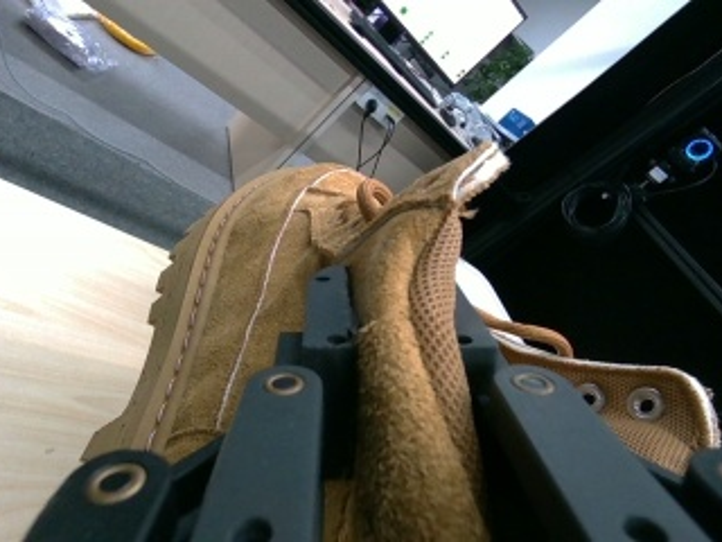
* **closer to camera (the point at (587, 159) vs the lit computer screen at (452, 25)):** point at (587, 159)
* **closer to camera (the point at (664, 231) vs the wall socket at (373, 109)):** point at (664, 231)
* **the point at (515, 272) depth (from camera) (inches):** 55.8
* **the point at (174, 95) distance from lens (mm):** 1951
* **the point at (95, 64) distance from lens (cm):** 165.1
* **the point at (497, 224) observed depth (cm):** 143.4
